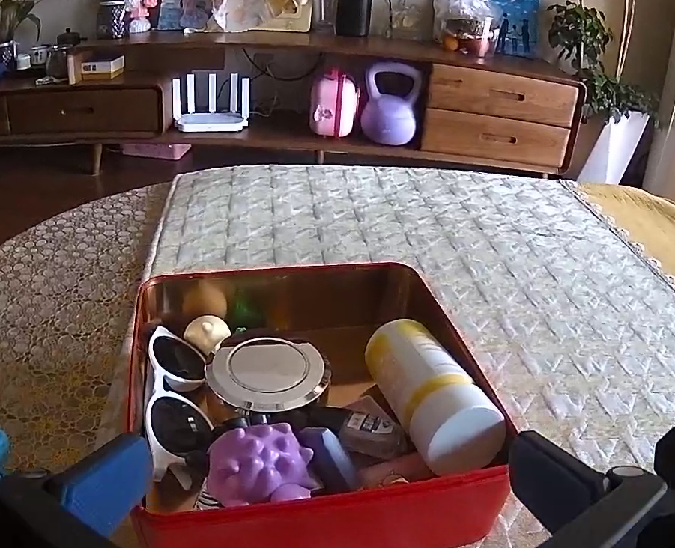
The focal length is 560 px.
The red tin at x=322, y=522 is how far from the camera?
0.217 m
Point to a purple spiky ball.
x=261, y=463
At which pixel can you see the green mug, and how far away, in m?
This photo doesn't show any green mug.
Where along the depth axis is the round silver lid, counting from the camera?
0.322 m
